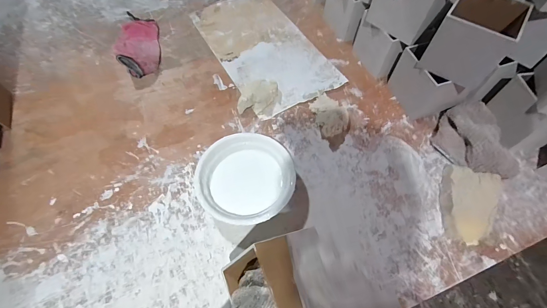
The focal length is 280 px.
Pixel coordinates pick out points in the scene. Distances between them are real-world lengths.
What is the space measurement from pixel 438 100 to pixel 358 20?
26.7 cm

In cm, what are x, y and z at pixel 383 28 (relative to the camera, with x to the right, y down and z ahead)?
(23.6, -26.9, 59.7)

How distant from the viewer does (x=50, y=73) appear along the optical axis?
680mm

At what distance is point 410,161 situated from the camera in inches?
22.01

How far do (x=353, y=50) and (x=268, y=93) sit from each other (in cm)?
27.1

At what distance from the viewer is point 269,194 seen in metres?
0.499

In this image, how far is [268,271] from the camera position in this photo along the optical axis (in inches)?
12.93

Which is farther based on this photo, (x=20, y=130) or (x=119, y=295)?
(x=20, y=130)

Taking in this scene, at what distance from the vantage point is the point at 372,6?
60.7 cm

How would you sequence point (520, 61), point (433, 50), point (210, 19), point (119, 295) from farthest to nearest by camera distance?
point (210, 19)
point (520, 61)
point (433, 50)
point (119, 295)

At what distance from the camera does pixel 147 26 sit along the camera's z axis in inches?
29.10

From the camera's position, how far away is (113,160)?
0.572 m

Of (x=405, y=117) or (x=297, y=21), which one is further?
(x=297, y=21)

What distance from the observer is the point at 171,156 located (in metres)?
0.572

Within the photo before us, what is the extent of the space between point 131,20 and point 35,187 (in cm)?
49.0

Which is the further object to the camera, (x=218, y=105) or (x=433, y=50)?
(x=218, y=105)

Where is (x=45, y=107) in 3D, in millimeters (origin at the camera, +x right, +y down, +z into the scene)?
(-510, -104, 627)

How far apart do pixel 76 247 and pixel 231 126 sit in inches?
14.05

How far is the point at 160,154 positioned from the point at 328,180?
343 millimetres

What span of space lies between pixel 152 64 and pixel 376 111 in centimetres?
54.0

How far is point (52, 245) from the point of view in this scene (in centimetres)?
48.7

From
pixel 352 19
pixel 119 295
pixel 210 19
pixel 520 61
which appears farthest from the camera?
pixel 210 19

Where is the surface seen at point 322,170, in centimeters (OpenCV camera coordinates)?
(9.9, 3.3, 55.3)
